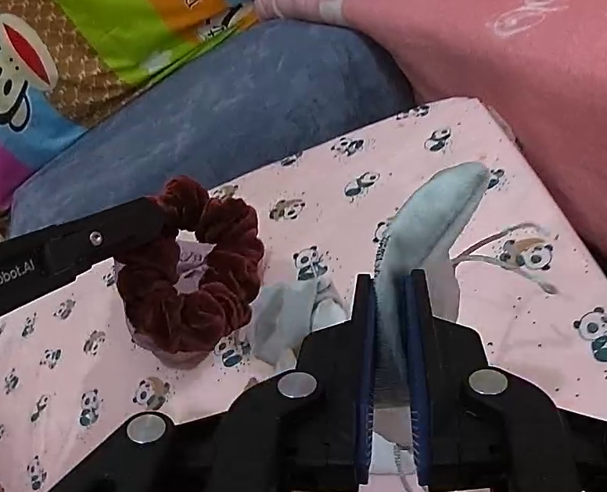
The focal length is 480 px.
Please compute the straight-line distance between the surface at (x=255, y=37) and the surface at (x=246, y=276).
0.815 m
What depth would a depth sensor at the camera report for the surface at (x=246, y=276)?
0.198 m
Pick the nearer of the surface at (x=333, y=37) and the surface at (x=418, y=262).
the surface at (x=418, y=262)
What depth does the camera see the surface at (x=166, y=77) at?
0.954 m
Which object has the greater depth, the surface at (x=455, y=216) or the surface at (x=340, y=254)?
the surface at (x=340, y=254)
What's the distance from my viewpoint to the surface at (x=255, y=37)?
0.894 m
